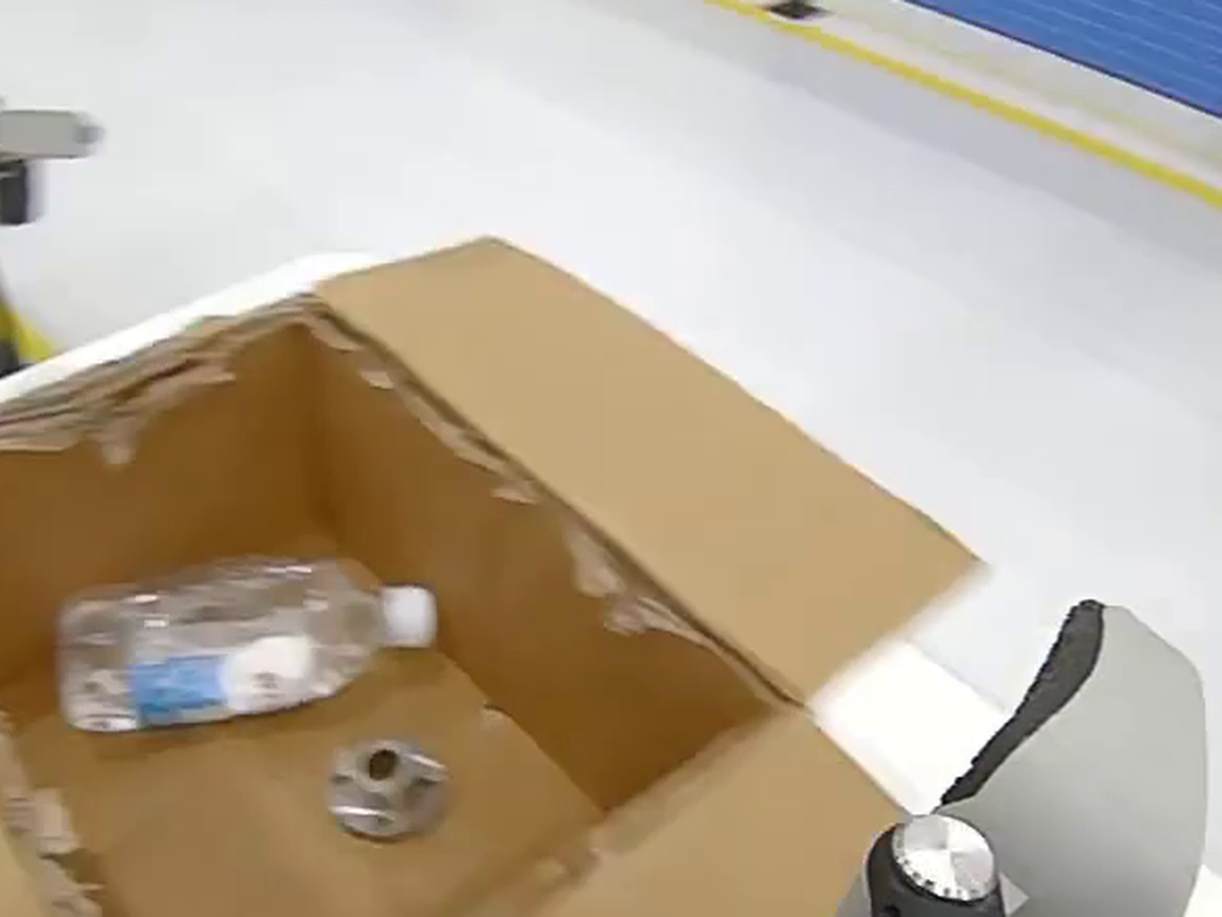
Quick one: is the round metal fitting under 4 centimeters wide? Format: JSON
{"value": false}
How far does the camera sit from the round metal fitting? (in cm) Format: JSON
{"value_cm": 47.2}
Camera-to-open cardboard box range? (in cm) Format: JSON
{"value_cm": 43.9}
